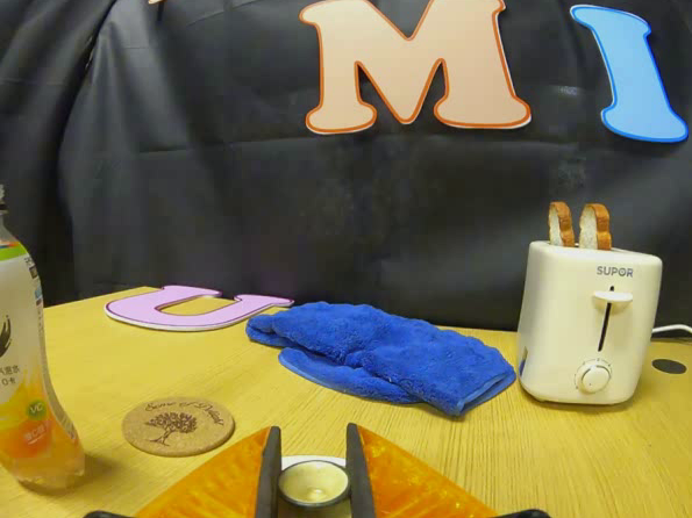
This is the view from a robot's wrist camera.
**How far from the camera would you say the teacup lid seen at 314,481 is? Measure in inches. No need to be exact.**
Its depth is about 4 inches.

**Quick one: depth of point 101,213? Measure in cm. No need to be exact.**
About 81 centimeters from the camera.

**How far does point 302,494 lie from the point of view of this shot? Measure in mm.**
Maybe 107 millimeters.

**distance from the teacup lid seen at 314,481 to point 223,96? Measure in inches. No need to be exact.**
31 inches

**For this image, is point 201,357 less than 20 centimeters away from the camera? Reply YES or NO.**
NO

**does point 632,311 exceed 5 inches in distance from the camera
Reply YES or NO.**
YES

